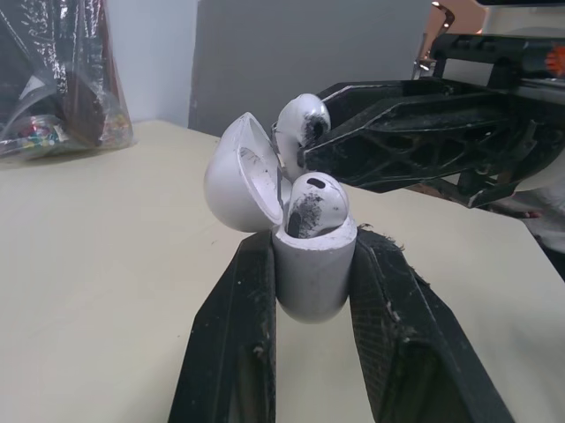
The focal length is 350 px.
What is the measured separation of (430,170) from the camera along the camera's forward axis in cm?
10.5

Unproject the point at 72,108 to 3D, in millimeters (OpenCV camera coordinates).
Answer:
(-280, -135, 457)

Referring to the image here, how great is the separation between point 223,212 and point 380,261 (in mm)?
38

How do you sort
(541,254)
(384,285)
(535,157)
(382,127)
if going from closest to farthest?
1. (384,285)
2. (382,127)
3. (535,157)
4. (541,254)

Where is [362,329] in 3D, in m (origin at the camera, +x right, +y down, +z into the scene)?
(0.017, 0.025, 0.074)

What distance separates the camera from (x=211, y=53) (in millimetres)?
823

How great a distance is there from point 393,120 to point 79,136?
1.596 ft

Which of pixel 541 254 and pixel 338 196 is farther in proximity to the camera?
pixel 541 254

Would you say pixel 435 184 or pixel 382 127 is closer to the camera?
pixel 382 127

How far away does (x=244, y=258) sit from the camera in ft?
0.248

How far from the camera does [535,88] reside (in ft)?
0.343

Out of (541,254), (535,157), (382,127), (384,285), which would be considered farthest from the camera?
(541,254)

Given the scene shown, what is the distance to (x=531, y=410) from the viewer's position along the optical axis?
0.223 metres

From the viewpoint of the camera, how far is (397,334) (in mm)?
60

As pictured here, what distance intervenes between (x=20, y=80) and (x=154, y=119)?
0.369 meters

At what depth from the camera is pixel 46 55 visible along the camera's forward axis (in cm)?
43.1

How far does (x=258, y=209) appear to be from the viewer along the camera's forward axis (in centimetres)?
8.1

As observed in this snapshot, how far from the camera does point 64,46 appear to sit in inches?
17.68

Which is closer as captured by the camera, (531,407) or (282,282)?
(282,282)

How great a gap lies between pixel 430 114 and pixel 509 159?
4.0 cm

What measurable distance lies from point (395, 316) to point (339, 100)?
6.9 cm

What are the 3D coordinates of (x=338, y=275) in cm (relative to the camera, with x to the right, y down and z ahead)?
(1.2, 1.5, 8.0)

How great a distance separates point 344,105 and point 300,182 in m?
0.040
